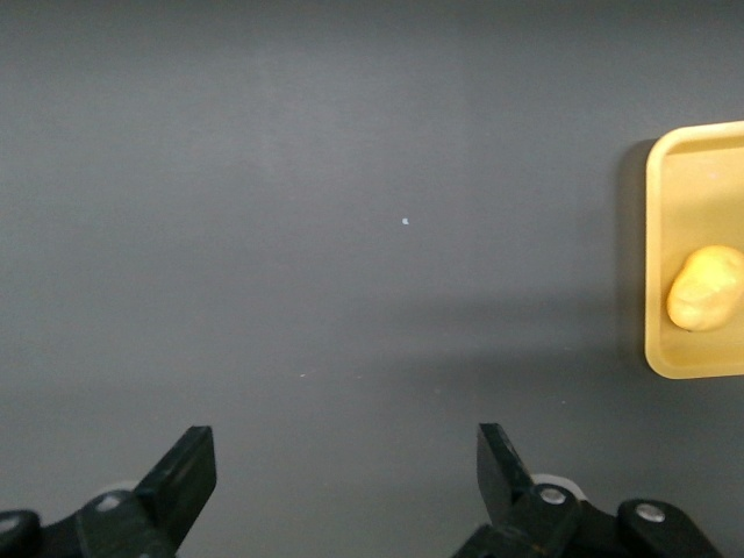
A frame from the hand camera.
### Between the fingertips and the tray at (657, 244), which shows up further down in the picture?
The fingertips

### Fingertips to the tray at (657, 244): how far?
Roughly 432 millimeters

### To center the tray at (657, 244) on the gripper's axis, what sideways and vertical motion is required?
Right by 299 millimeters; up by 76 millimeters

